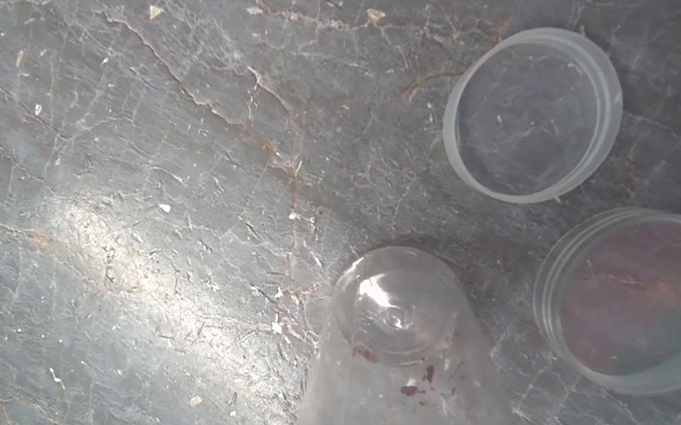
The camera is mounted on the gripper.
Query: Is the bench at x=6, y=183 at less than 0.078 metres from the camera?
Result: No
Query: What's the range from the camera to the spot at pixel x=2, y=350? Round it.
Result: Approximately 0.18 metres
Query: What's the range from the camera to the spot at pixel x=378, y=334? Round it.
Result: Approximately 0.18 metres
